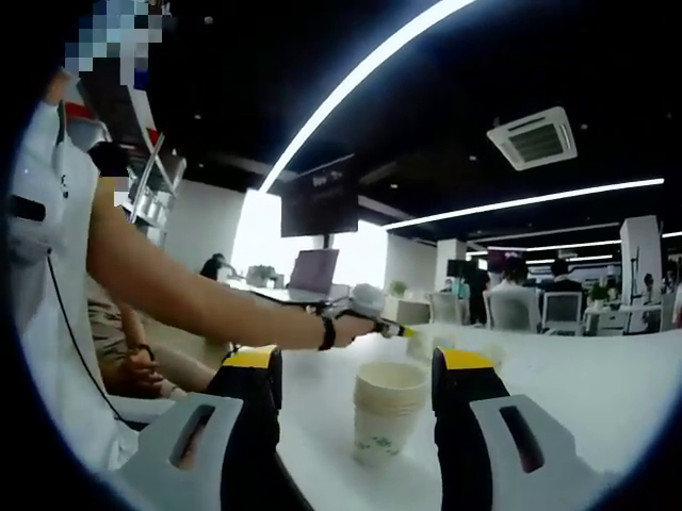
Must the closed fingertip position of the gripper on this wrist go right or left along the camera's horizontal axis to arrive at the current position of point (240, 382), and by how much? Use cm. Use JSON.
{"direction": "left", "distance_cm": 5.5}

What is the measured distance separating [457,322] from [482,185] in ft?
8.466

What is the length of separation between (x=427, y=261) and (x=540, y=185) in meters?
4.120

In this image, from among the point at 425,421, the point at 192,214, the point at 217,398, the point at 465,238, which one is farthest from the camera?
the point at 465,238

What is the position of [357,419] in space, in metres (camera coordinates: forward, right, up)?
(0.175, 0.005, -0.167)

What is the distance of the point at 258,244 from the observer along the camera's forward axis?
4.840 metres

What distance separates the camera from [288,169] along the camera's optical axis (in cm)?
401.6

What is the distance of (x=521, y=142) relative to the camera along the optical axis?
68.86 inches

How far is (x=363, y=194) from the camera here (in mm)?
4701

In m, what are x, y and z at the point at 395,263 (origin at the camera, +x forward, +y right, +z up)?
(6.171, 1.198, -0.392)

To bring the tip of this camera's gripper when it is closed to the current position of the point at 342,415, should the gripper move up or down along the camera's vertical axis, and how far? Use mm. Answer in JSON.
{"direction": "down", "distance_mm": 196}

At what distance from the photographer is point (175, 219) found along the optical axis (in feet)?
12.367

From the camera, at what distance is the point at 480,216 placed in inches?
183.28

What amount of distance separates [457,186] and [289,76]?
10.668 feet

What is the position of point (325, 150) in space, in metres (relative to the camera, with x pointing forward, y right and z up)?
(3.326, -0.428, 1.567)

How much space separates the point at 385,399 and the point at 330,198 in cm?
101.7

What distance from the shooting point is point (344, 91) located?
1764 millimetres

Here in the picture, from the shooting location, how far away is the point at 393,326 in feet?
1.709

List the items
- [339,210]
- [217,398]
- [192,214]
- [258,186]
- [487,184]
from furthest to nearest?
[258,186] → [192,214] → [487,184] → [339,210] → [217,398]

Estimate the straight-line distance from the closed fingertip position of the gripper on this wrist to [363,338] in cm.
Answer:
77.6

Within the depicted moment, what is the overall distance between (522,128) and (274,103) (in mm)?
2890

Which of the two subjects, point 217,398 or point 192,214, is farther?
point 192,214

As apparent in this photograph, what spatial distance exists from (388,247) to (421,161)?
10.704ft

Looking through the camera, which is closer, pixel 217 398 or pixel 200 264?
pixel 217 398

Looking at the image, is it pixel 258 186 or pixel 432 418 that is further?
pixel 258 186

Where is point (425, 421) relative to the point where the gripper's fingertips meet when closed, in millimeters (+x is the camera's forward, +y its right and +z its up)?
(127, 99, -204)

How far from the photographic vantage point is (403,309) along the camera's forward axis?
402.8cm
